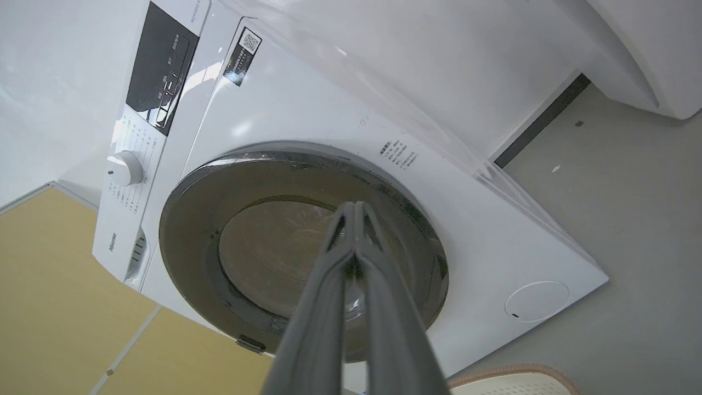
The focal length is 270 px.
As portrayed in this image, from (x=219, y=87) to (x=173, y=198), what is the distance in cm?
17.8

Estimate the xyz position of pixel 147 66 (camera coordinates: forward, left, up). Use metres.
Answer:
(0.365, 0.282, 0.179)

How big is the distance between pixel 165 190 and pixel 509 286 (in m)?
0.619

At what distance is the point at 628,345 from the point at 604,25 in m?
0.517

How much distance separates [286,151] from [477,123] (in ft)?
2.324

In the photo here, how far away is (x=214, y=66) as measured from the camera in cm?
34.6

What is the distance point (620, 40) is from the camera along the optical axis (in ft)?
1.387

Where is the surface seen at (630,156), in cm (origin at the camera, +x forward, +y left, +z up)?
(54.8, -59.6, 8.1)

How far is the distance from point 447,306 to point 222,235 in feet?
1.422

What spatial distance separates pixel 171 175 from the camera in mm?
431

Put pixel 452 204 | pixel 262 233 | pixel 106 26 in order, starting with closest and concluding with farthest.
pixel 452 204 < pixel 262 233 < pixel 106 26

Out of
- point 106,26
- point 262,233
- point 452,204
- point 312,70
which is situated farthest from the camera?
point 106,26

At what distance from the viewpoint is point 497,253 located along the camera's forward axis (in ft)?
1.455

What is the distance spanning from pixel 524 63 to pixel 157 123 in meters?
0.898

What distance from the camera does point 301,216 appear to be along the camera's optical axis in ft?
1.565

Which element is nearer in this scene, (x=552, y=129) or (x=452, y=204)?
(x=452, y=204)

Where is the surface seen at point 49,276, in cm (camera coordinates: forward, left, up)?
(87.2, 103.4, -28.2)

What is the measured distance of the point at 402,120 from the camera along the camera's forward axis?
14.48 inches

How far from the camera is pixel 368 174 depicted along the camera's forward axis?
34.5cm

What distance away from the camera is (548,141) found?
775 millimetres

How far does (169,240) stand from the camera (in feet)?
1.420

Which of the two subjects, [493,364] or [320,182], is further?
[493,364]
